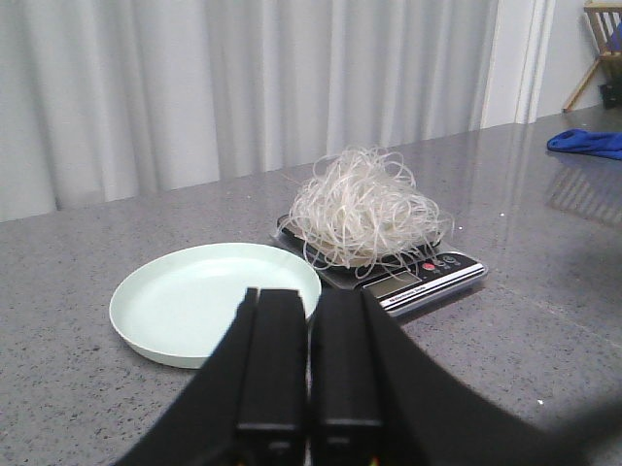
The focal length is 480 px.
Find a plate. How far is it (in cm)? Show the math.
Position in the image: (186, 296)
Edge pixels: (123, 338), (300, 258)
Size in the image = √((300 - 123)² + (338 - 258)²) = 194 px
Real size ≈ 17.9 cm
Distance = focal length × real size / size in the image = 480 × 17.9 / 194 = 44.3 cm
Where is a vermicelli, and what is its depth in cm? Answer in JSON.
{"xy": [364, 215], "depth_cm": 43.5}
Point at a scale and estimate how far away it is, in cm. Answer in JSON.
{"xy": [432, 277], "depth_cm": 44.7}
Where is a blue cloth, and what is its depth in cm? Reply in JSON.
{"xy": [588, 143], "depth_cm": 93.8}
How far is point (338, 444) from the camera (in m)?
0.076
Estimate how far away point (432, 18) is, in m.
0.971
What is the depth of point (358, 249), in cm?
44.1
